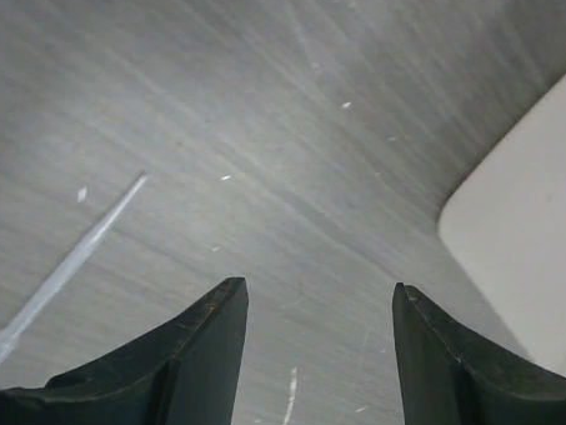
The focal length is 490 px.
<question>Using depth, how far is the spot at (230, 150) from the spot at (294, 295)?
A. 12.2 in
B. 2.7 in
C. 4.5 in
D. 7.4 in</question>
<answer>C. 4.5 in</answer>
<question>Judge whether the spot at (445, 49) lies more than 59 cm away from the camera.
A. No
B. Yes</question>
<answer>A. No</answer>
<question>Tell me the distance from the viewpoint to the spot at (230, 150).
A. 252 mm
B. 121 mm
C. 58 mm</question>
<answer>A. 252 mm</answer>
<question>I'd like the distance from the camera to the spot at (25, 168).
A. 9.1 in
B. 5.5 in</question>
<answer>A. 9.1 in</answer>
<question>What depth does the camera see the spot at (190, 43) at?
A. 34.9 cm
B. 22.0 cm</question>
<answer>B. 22.0 cm</answer>
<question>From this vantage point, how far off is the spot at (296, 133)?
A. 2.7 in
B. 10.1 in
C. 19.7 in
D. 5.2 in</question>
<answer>B. 10.1 in</answer>
